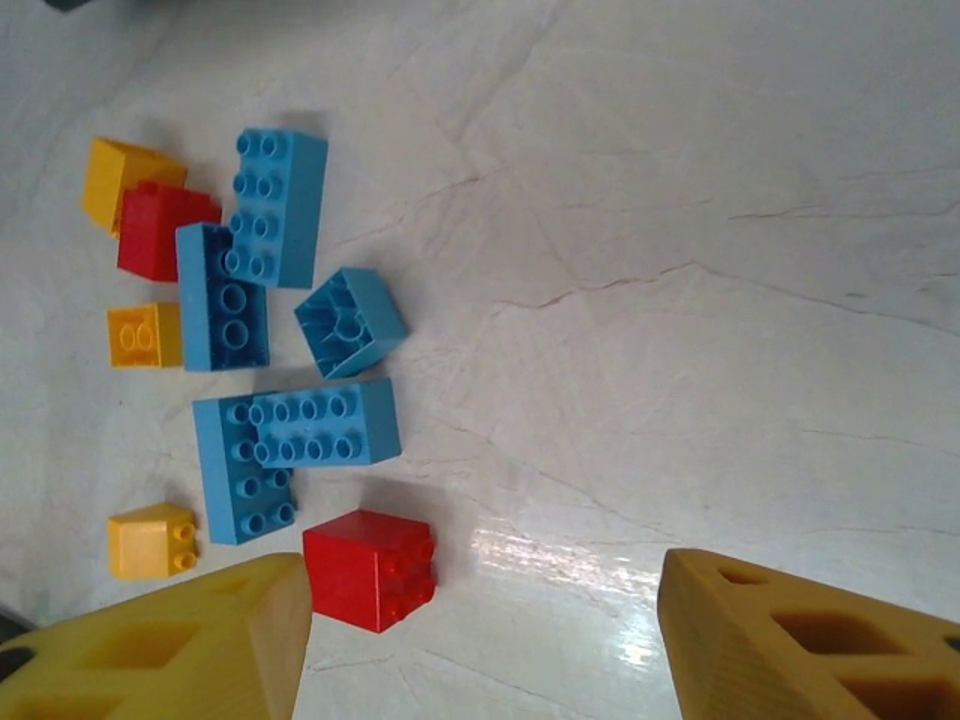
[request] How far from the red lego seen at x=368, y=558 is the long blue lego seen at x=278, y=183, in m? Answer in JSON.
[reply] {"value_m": 0.150}
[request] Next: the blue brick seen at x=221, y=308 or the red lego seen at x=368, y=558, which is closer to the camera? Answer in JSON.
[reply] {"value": "red lego"}
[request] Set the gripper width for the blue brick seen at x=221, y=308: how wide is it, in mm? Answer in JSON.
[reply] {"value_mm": 36}
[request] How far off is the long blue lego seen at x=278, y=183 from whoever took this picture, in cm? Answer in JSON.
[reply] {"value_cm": 23.6}
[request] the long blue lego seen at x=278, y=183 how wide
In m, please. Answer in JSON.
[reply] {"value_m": 0.035}
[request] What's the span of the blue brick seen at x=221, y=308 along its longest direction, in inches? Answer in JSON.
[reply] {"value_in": 2.5}
